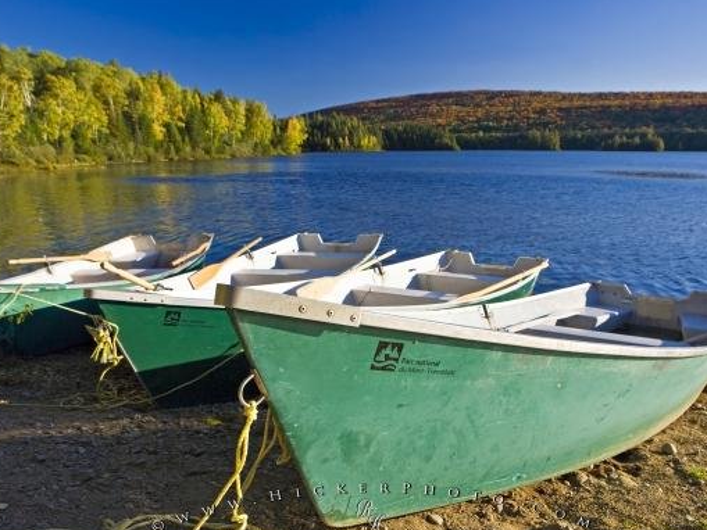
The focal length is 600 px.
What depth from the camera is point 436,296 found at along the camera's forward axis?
27.8ft

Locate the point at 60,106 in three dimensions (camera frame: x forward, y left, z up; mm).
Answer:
(68732, 33070, 17959)

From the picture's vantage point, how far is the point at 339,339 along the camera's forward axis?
387cm

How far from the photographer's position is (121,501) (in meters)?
5.15

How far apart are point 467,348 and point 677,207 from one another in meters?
32.6

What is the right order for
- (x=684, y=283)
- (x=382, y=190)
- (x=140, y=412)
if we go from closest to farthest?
(x=140, y=412), (x=684, y=283), (x=382, y=190)

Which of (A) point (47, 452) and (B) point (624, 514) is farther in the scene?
(A) point (47, 452)

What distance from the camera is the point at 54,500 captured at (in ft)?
16.8

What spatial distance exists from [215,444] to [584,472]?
3.74 meters

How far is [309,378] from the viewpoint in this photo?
394 centimetres

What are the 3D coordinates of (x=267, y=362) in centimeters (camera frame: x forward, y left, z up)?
(383, 55, -63)

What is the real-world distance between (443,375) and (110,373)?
597 centimetres

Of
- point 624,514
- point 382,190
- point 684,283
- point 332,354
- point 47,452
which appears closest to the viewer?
point 332,354

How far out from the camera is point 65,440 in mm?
6359

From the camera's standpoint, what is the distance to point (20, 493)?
5.23m

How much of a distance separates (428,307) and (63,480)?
3.97 meters

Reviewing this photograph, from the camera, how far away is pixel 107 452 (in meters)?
6.09

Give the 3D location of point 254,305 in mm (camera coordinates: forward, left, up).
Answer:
(3589, 588, -245)

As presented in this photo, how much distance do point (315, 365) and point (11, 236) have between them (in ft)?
80.8

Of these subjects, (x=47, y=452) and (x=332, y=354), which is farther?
(x=47, y=452)

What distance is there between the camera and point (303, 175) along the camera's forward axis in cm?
6021

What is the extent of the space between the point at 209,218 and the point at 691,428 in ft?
86.0

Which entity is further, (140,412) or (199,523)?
(140,412)
